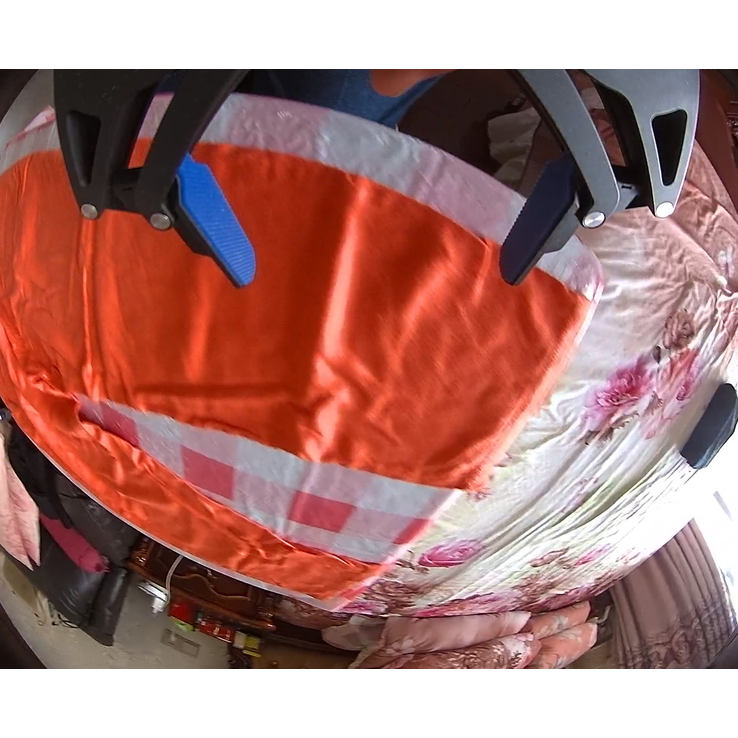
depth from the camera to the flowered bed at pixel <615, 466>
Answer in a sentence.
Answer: In this image, the depth of the flowered bed at pixel <615, 466> is roughly 40.2 centimeters.
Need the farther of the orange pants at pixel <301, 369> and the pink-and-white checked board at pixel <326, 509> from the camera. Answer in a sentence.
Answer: Of the orange pants at pixel <301, 369> and the pink-and-white checked board at pixel <326, 509>, the one with the larger depth is the pink-and-white checked board.
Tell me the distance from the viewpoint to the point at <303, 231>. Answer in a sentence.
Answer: The range from the camera to the point at <303, 231> is 14.6 centimeters.
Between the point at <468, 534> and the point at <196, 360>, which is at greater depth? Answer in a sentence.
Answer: Of the pair the point at <468, 534> and the point at <196, 360>, the one farther out is the point at <468, 534>.
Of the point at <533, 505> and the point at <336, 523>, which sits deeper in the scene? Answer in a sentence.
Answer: Of the point at <533, 505> and the point at <336, 523>, the one with the larger depth is the point at <533, 505>.
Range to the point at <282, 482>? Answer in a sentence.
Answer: The depth at the point at <282, 482> is 23.7 centimeters.
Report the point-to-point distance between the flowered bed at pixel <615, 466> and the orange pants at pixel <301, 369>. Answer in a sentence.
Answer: Measured in 3D, the distance from the flowered bed at pixel <615, 466> to the orange pants at pixel <301, 369> is 58.9 centimeters.
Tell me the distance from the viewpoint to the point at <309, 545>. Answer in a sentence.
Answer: The point at <309, 545> has a depth from the camera of 28.8 centimeters.
